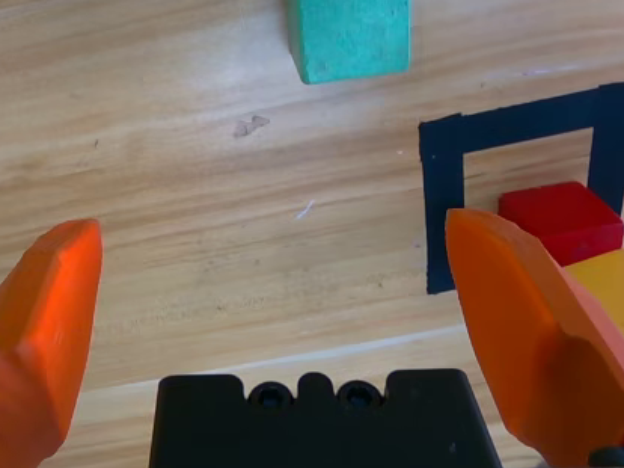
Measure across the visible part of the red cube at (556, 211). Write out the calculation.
Real span ≈ 4.6 cm
Edge pixels: (529, 188), (605, 252)
Span in the image = √((605 - 529)² + (252 - 188)²) = 99 px
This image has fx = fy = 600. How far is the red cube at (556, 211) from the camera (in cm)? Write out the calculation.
Distance from the camera = focal length · real span / span in the image = 600 · 4.6 / 99 = 27.9 cm
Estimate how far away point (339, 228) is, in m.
0.302
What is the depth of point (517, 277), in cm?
10.9
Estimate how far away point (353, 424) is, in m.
0.073
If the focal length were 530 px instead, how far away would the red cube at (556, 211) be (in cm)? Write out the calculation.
Distance from the camera = focal length · real span / span in the image = 530 · 4.6 / 99 = 24.6 cm
